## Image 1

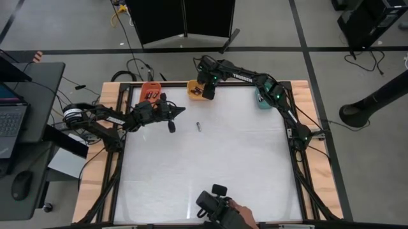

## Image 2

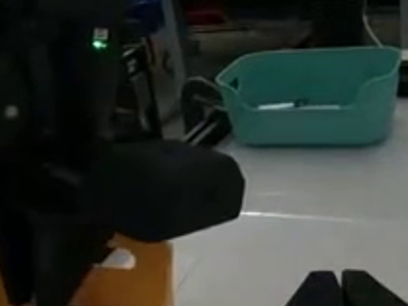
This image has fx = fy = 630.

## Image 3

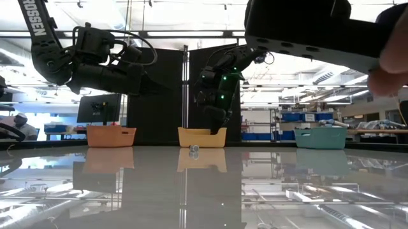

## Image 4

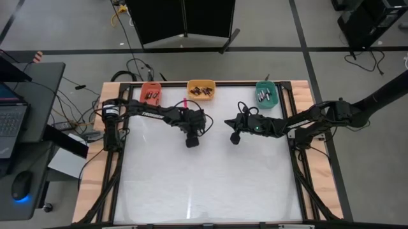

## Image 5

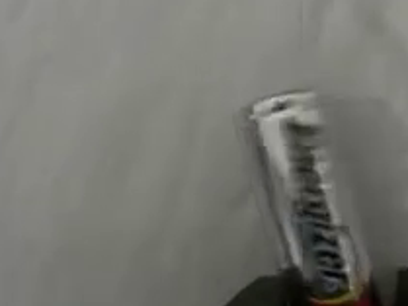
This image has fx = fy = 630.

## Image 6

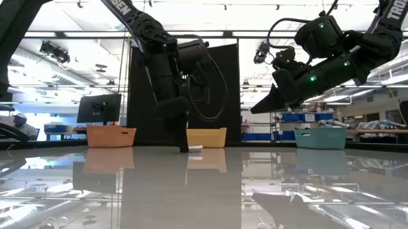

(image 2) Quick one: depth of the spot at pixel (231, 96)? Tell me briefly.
Depth: 21.6 in.

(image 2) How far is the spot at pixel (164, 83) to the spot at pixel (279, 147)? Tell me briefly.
~116.3 in

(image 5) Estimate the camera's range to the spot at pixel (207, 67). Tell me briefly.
That's 3.9 in.

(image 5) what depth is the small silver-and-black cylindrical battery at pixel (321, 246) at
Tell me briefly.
It's roughly 3.6 in from the lens.

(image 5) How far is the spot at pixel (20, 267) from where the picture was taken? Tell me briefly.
I'd estimate 4.1 in.

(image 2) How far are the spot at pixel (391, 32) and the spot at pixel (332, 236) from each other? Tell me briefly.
I get 117.1 in.

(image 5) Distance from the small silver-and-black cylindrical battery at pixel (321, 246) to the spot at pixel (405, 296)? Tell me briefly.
roughly 0.6 in

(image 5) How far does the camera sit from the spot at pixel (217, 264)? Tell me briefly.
Roughly 3.9 in.

